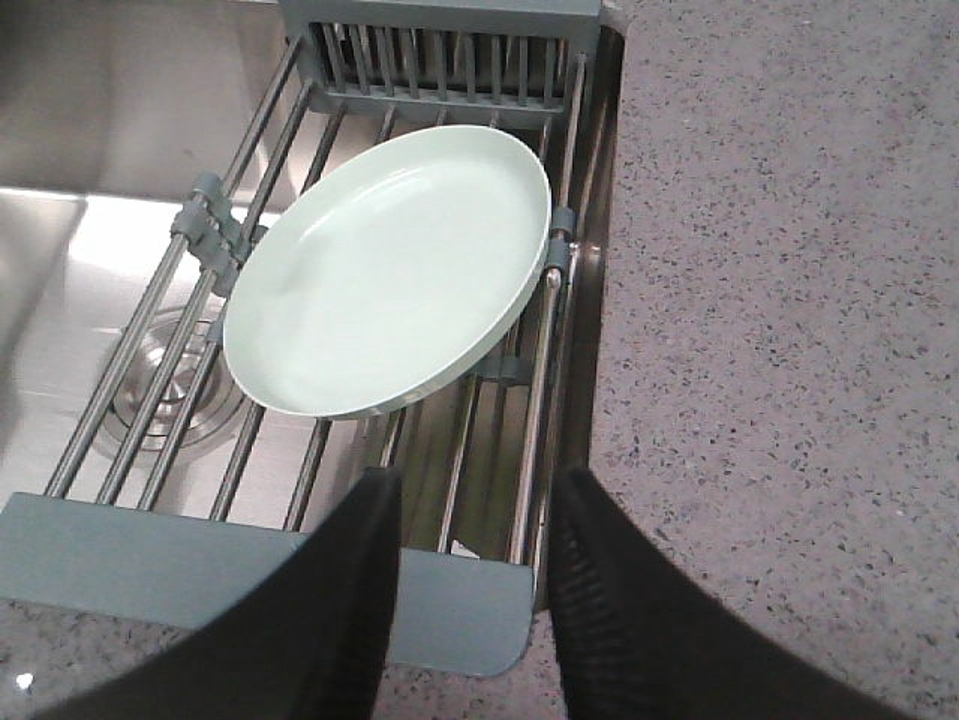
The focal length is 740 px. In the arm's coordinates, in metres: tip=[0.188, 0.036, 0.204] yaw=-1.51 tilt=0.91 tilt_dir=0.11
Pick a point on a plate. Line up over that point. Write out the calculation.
Plate: at (391, 270)
Going straight down, the gripper lands at: (492, 639)
Error right in the picture ~ -0.053 m
Error up in the picture ~ 0.187 m
Picture right, in the arm's axes = (cos(yaw), sin(yaw)) = (cos(-1.51), sin(-1.51)) = (0.061, -0.998)
Picture up, in the arm's axes = (-sin(yaw), cos(yaw)) = (0.998, 0.061)
Move = error right * picture right + error up * picture up = -0.053 * (0.061, -0.998) + 0.187 * (0.998, 0.061) = (0.183, 0.064) m
Target = tip + move = (0.188, 0.036) + (0.183, 0.064) = (0.371, 0.100) m
Length of the move = sqrt(0.183**2 + 0.064**2) = 0.194 m
Already lined up (within 0.02 m)? 0.194 >= 0.02, so no
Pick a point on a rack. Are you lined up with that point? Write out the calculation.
Rack: at (152, 563)
Going straight down, the gripper lands at: (492, 639)
Error right in the picture ~ -0.114 m
Error up in the picture ~ 0.024 m
Picture right, in the arm's axes = (cos(yaw), sin(yaw)) = (cos(-1.51), sin(-1.51)) = (0.061, -0.998)
Picture up, in the arm's axes = (-sin(yaw), cos(yaw)) = (0.998, 0.061)
Move = error right * picture right + error up * picture up = -0.114 * (0.061, -0.998) + 0.024 * (0.998, 0.061) = (0.017, 0.115) m
Target = tip + move = (0.188, 0.036) + (0.017, 0.115) = (0.205, 0.151) m
Length of the move = sqrt(0.017**2 + 0.115**2) = 0.116 m
Lined up (within 0.02 m)? 0.116 >= 0.02, so no
